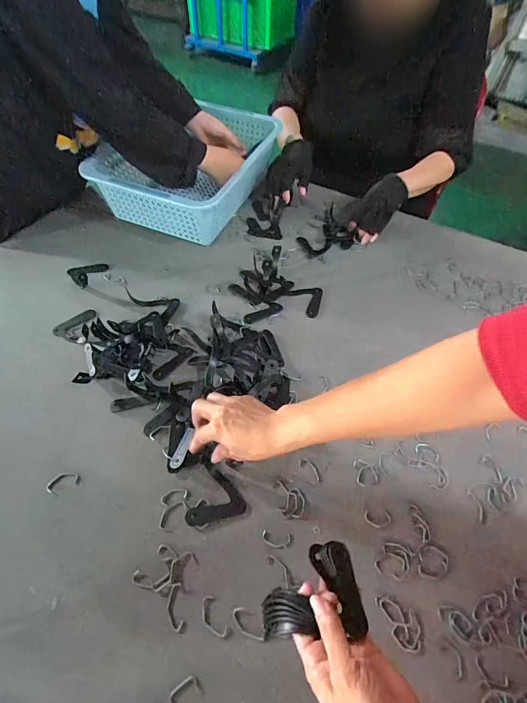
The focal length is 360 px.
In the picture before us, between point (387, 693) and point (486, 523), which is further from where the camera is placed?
point (486, 523)

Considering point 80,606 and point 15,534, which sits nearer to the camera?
point 80,606

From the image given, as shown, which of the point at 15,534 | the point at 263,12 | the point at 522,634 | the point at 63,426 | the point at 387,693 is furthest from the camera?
the point at 263,12

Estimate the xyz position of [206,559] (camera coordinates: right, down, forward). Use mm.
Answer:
(-67, 248, 427)

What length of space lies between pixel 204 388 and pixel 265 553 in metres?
0.24

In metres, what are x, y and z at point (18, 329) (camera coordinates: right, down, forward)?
(-0.421, -0.037, 0.615)

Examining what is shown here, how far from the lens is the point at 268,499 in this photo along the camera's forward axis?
468mm

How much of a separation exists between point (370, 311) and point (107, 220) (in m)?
0.58

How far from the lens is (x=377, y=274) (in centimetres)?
72.6

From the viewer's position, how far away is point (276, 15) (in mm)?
2086

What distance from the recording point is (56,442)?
1.685 ft

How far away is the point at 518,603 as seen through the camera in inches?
16.15

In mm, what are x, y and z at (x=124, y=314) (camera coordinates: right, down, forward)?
(-250, -66, 644)

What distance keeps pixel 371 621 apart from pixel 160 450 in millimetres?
325

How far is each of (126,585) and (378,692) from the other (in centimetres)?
28.4

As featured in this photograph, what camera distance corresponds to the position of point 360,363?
58.6 cm

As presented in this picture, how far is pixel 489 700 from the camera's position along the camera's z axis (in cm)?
36.0

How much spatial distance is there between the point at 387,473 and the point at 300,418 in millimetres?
213

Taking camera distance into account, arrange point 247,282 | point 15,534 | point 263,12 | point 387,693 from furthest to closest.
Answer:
point 263,12
point 247,282
point 15,534
point 387,693

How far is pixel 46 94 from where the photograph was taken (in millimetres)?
623

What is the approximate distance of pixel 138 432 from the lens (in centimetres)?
51.4

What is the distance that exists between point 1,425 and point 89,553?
24.4 cm

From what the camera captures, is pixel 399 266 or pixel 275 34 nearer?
pixel 399 266
